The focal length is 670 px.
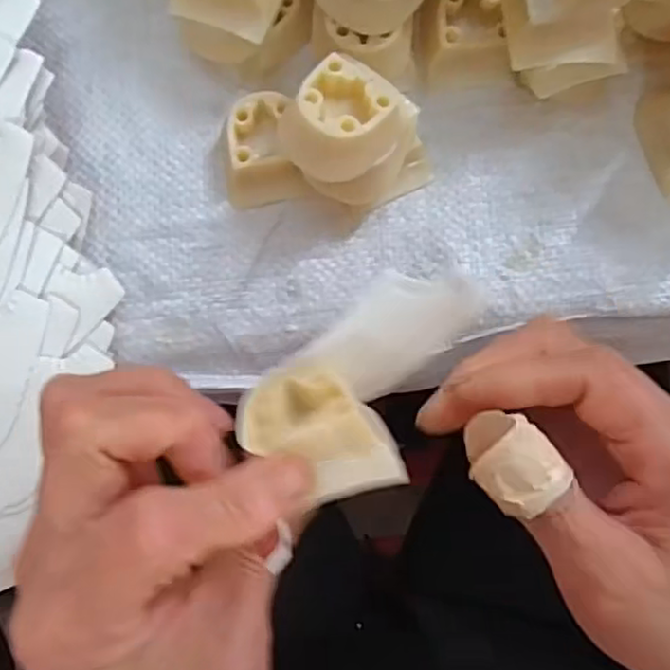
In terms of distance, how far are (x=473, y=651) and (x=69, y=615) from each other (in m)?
0.240

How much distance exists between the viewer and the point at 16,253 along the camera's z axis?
0.246m

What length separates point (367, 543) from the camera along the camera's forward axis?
0.457 metres

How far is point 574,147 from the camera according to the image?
0.279 meters

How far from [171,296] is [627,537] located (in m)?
0.180

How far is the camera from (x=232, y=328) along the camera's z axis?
266 millimetres

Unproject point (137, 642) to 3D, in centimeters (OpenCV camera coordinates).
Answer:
(-4.7, 7.2, 15.4)

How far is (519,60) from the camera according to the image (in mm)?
251

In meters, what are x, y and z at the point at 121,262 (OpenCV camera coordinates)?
(-0.087, -0.029, 0.265)

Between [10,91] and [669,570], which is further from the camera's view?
[10,91]

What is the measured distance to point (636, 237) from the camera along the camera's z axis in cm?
27.9

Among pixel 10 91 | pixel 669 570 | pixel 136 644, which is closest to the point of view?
pixel 136 644

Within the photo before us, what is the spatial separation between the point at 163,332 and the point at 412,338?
0.116m

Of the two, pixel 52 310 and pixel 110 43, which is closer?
pixel 52 310

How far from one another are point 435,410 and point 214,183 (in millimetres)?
133

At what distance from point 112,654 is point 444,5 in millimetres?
259

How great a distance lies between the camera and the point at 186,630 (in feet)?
0.544

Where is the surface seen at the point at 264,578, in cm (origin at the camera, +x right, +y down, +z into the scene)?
(-1.9, 6.3, 17.3)

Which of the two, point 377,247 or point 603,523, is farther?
point 377,247

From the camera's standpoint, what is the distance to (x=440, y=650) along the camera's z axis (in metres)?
0.330

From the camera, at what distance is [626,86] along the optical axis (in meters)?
0.289

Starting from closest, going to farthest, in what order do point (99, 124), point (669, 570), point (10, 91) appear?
point (669, 570) → point (10, 91) → point (99, 124)

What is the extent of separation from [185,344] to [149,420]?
11.1cm
